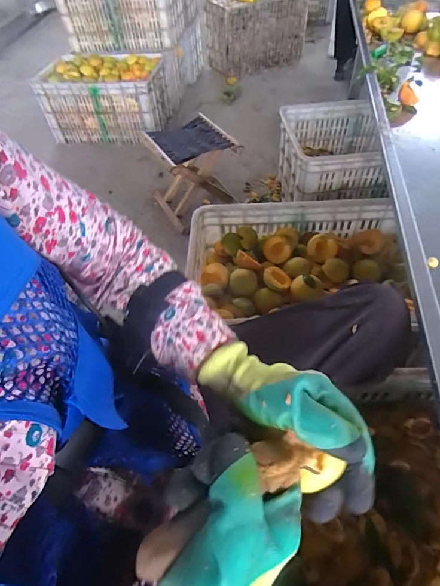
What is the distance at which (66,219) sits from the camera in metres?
0.280

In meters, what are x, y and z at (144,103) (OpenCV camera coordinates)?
(-0.308, -0.780, 1.432)

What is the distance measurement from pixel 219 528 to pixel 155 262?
9.07 inches

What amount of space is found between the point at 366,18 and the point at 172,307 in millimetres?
1376

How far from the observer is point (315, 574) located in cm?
39.3

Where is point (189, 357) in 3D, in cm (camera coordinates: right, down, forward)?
(-2.8, 5.9, 31.8)

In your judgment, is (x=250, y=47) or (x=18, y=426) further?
(x=250, y=47)

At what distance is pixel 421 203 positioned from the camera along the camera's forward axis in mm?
627

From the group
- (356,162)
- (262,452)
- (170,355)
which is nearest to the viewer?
(262,452)

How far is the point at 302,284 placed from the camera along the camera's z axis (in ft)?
2.427

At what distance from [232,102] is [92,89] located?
685 millimetres

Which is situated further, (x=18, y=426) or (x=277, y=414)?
(x=277, y=414)

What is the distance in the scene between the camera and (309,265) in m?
0.757

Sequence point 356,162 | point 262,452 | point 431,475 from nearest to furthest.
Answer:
1. point 262,452
2. point 431,475
3. point 356,162

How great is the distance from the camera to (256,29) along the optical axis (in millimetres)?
1788

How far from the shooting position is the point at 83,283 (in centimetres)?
33.7

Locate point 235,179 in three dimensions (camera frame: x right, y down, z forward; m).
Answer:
(0.058, -0.435, 1.337)

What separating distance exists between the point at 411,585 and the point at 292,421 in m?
0.377

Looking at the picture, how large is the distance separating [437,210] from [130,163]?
1.376 metres

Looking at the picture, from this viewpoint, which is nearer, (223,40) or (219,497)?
(219,497)

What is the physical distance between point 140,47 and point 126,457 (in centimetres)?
178.3

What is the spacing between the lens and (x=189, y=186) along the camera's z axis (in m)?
1.473

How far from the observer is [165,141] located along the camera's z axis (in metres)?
1.086
